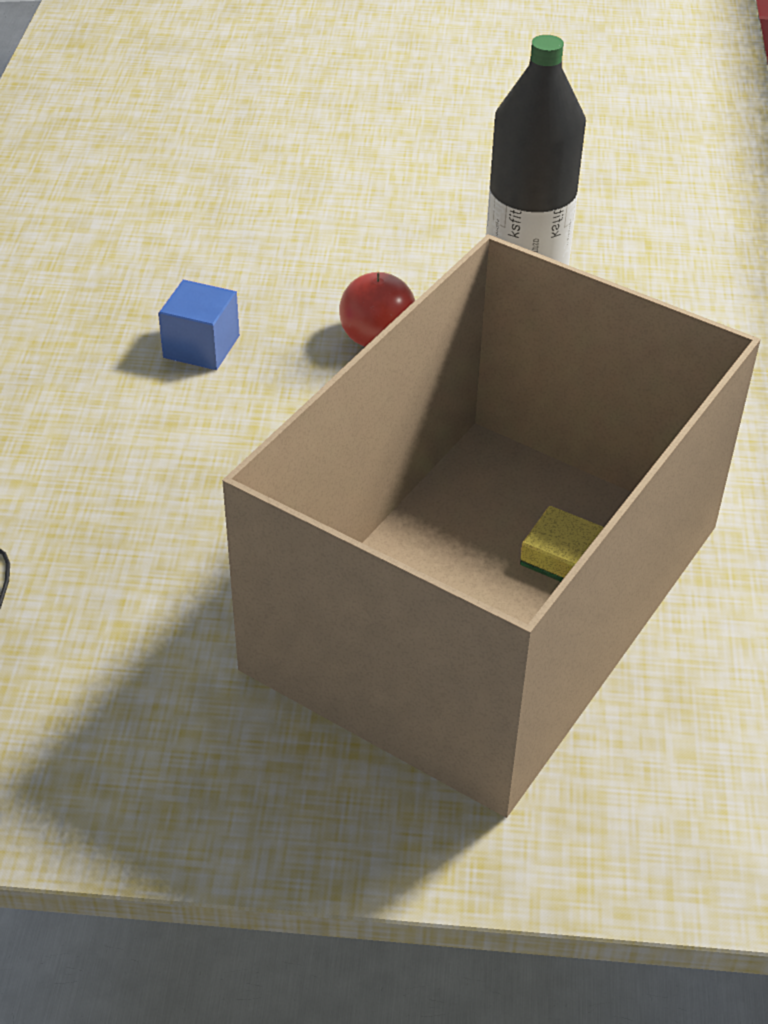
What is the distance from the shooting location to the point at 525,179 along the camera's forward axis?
146.0 cm

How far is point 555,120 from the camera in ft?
4.674

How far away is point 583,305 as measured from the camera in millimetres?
1324

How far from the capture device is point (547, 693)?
44.26 inches

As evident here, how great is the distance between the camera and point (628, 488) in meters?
1.427

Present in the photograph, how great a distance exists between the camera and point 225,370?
154.9cm

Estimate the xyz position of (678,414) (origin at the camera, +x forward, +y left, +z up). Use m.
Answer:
(1.337, -0.258, 0.086)

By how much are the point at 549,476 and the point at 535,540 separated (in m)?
0.118

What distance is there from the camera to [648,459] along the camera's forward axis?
4.562ft

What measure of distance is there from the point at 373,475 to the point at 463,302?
17.3cm

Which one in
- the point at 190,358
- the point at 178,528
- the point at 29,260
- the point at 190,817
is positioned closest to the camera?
the point at 190,817

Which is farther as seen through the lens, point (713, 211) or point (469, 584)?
point (713, 211)

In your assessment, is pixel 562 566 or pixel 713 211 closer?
pixel 562 566

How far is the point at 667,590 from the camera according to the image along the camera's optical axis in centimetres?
133.4

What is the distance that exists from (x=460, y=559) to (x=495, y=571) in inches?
1.33

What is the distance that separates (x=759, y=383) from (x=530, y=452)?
265mm

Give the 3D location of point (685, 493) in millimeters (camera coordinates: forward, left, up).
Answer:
(1241, -245, 15)
